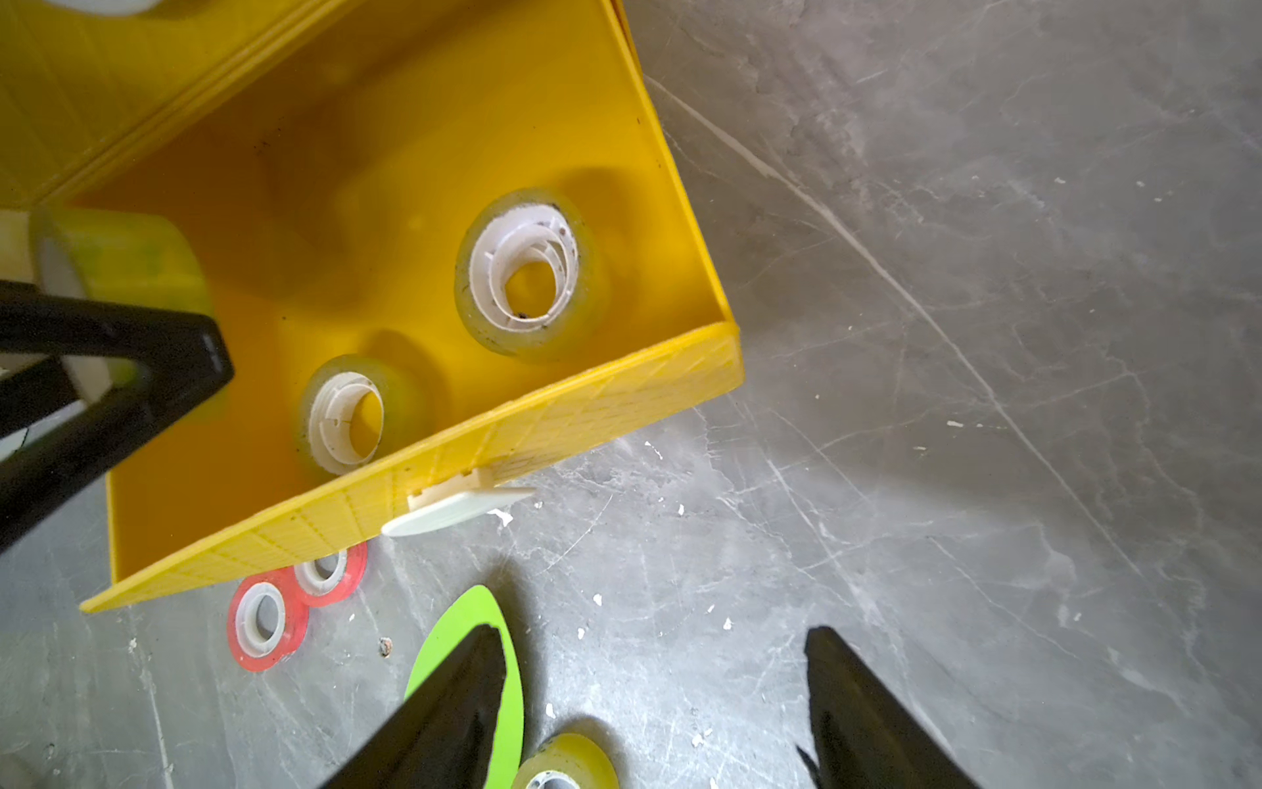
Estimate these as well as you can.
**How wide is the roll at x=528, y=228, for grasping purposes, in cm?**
5 cm

